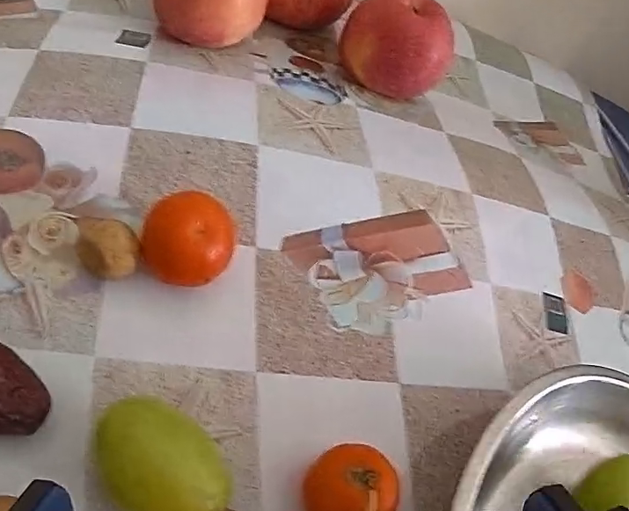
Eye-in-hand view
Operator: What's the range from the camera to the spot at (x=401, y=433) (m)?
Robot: The spot at (x=401, y=433) sits about 0.221 m away.
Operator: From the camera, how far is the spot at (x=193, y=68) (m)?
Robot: Estimated at 0.302 m.
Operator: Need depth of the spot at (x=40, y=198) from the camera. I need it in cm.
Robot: Roughly 22.0 cm from the viewpoint.
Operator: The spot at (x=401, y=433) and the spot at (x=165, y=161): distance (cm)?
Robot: I get 16.7 cm.
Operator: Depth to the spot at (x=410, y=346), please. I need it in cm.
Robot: Somewhere near 24.7 cm.
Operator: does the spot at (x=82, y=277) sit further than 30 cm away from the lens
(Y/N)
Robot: N
